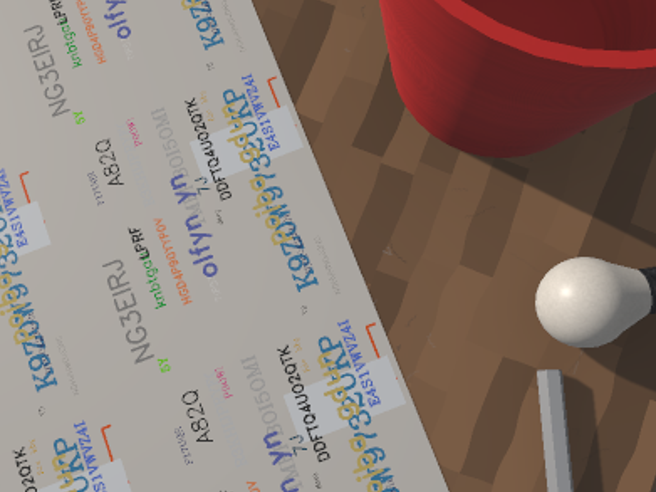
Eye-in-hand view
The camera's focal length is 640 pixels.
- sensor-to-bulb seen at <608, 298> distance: 0.154 metres
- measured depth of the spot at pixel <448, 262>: 0.180 metres
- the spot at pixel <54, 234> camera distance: 0.183 metres
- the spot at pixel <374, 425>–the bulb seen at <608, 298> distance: 0.066 metres
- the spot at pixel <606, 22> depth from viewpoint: 0.188 metres
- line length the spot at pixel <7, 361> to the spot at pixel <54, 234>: 0.038 metres
